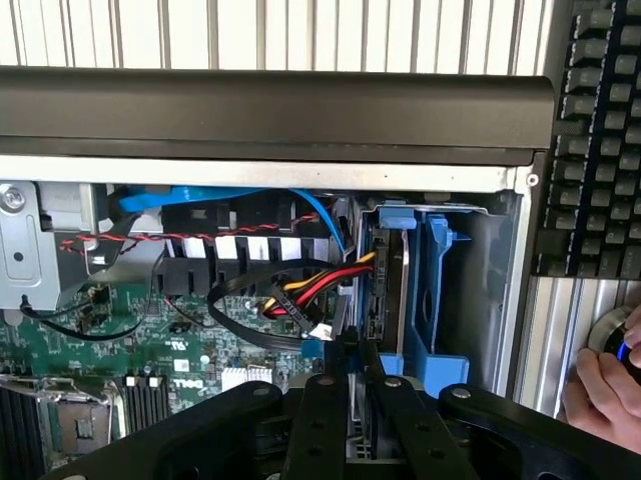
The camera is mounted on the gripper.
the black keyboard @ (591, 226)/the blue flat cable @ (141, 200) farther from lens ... the black keyboard
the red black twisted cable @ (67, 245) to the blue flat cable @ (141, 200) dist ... 56 millimeters
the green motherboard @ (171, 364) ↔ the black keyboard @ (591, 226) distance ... 371 millimeters
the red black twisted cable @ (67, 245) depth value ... 206 millimeters
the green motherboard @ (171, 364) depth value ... 357 millimeters
